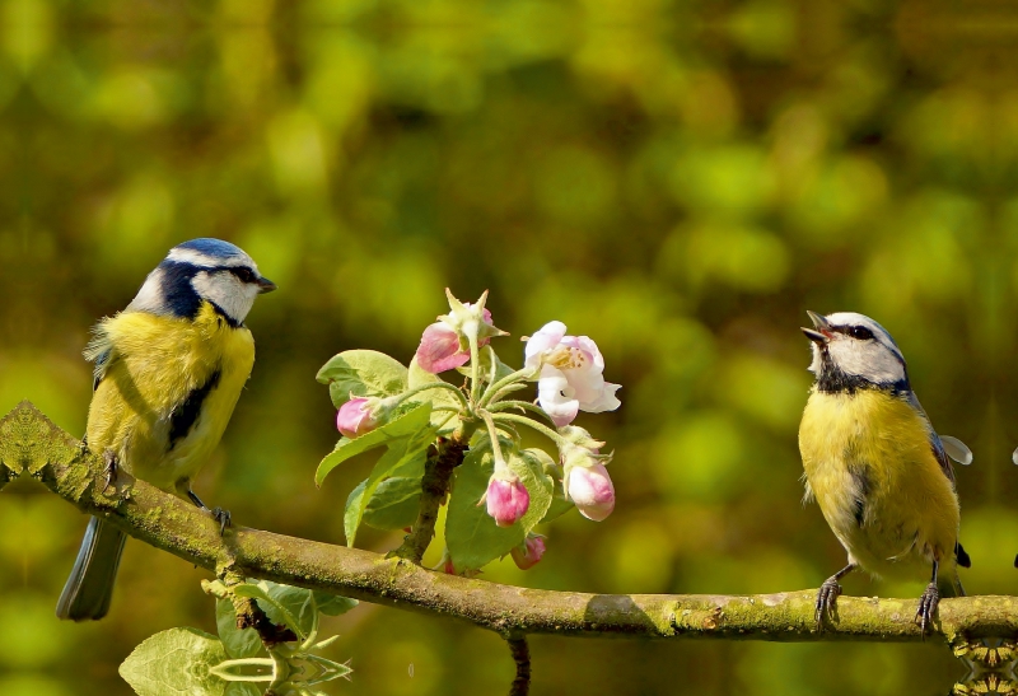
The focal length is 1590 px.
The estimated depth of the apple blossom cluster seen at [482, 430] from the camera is 36cm.
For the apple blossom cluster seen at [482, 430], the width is 6cm.
